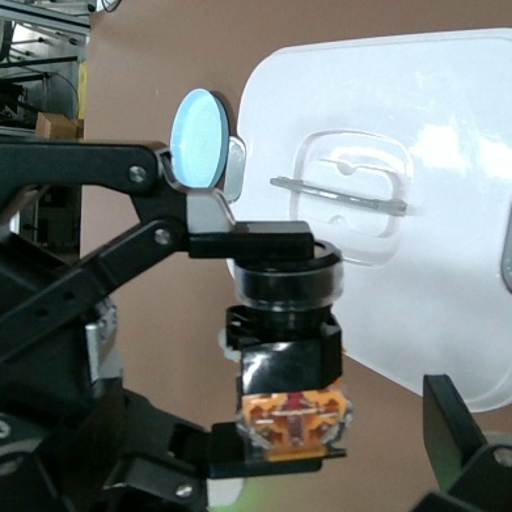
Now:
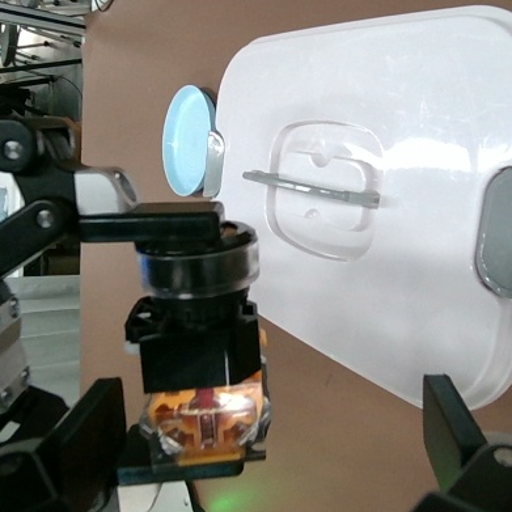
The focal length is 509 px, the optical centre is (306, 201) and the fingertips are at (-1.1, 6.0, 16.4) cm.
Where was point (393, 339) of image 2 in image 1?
[418, 341]
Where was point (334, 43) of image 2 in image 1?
[362, 57]
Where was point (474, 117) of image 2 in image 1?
[503, 133]
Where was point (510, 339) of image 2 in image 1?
out of view
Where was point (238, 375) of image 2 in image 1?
[324, 381]
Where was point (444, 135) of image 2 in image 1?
[473, 149]
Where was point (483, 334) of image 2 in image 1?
[508, 337]
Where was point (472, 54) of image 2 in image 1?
[501, 74]
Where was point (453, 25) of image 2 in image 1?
[484, 46]
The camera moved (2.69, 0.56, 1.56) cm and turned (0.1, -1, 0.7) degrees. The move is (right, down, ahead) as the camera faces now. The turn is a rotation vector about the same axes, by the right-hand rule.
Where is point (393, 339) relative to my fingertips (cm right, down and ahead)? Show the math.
Match in image 1: (418, 341)
Lens distortion: small
Corrected for the turn = (418, 341) rotated by (-0.1, 1, -0.7) degrees = (429, 341)
Parallax in x = 429 - 393 = 36 px
Pixels from centre = 429 - 306 = 123 px
Depth = (focal length * move right - pixels from centre * move ahead) / parallax = (509 * 2.69 - 123 * 1.56) / 36 = (1369.21 - 191.88) / 36 = 1177.33 / 36 = 32.7 cm
Right of the camera = (x - centre x) * depth / focal length = (393 - 306) * 32.7 / 509 = 5.6 cm
Down from the camera = (y - centre y) * depth / focal length = (339 - 201) * 32.7 / 509 = 8.9 cm
From the fingertips = (right, down, depth) - fingertips = (5.6, 8.9, 32.7) - (-1.1, 6.0, 16.4) = (6.7, 2.9, 16.3) cm
If I closed now, would that point be between the fingertips? no
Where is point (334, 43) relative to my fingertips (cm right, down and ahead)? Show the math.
Match in image 1: (362, 57)
Lens distortion: small
Corrected for the turn = (362, 57) rotated by (-0.1, 1, -0.7) degrees = (369, 57)
Parallax in x = 369 - 334 = 35 px
Pixels from centre = 369 - 306 = 63 px
Depth = (focal length * move right - pixels from centre * move ahead) / parallax = (509 * 2.69 - 63 * 1.56) / 35 = (1369.21 - 98.28) / 35 = 1270.93 / 35 = 36.3 cm
Right of the camera = (x - centre x) * depth / focal length = (334 - 306) * 36.3 / 509 = 2.0 cm
Down from the camera = (y - centre y) * depth / focal length = (43 - 201) * 36.3 / 509 = -11.3 cm
From the fingertips = (right, down, depth) - fingertips = (2.0, -11.3, 36.3) - (-1.1, 6.0, 16.4) = (3.1, -17.3, 19.9) cm
If I closed now, would that point be between the fingertips? no
